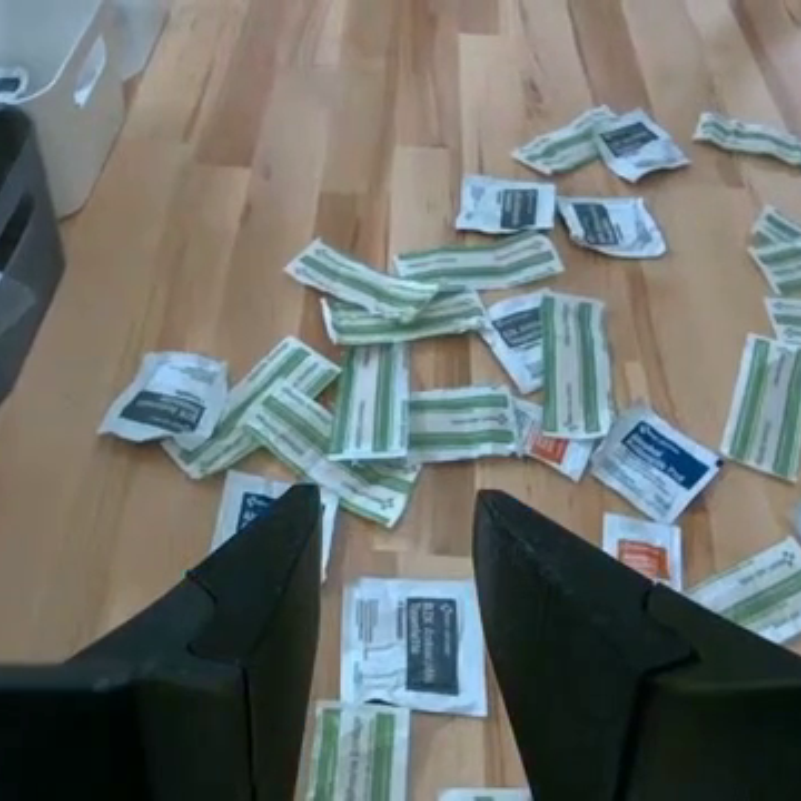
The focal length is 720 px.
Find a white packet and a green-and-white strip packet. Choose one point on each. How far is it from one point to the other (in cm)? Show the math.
White packet: at (412, 641), depth ≈ 27.9 cm
Green-and-white strip packet: at (764, 441), depth ≈ 33.6 cm
Offset across the image ≈ 18.7 cm
Depth offset = 33.6 − 27.9 = 5.7 cm
Total distance = √(offset across the image² + depth offset²) = √(18.7² + 5.7²) = 19.5 cm
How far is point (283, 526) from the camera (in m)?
0.090
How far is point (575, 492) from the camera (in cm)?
32.0
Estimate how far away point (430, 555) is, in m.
0.302
